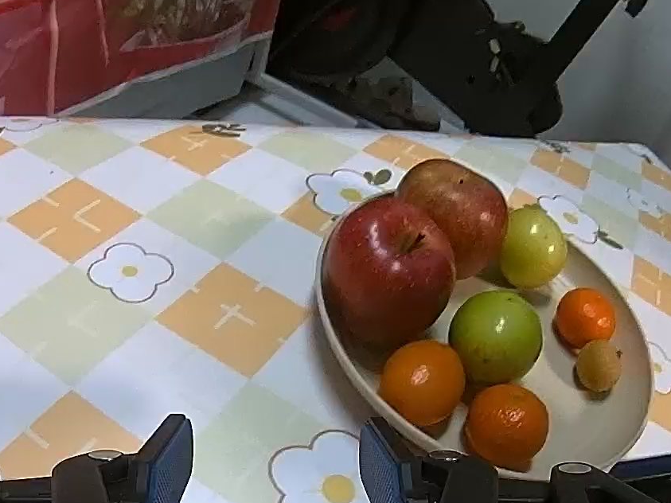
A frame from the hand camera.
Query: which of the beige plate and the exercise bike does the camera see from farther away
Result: the exercise bike
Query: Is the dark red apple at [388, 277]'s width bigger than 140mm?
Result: nope
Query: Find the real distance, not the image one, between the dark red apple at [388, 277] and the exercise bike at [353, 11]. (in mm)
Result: about 1155mm
